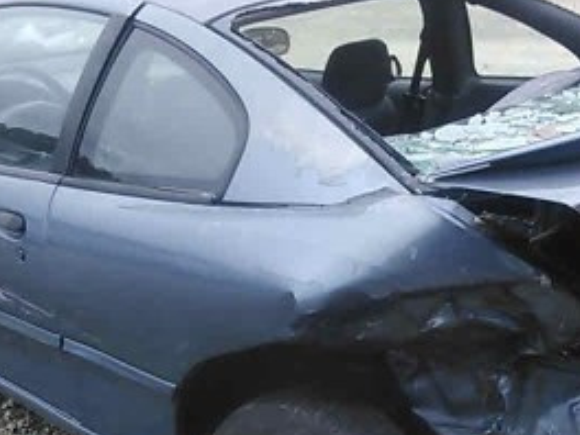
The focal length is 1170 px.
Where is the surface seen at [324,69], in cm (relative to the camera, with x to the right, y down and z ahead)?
(11, -45, 366)

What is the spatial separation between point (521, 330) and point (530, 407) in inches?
6.9

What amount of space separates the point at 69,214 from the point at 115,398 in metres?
0.52

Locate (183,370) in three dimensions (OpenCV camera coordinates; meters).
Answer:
(-0.27, 0.39, 2.96)

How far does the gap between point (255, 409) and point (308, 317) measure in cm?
37

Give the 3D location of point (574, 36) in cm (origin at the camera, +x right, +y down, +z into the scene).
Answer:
(98, -62, 406)

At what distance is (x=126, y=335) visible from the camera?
309 centimetres

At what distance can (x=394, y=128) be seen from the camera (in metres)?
3.96

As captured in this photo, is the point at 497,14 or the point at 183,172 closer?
the point at 183,172

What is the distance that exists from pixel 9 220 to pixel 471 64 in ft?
5.63

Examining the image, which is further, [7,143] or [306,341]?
[7,143]

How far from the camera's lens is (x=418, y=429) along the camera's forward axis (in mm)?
2805

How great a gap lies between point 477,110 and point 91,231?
1547 millimetres

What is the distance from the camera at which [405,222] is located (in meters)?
2.58

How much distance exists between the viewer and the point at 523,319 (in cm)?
256

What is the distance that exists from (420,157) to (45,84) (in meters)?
1.26

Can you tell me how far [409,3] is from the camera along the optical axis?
389 cm

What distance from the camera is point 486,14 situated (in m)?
4.10

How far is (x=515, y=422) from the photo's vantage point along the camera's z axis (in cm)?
258

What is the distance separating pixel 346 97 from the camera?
3761mm
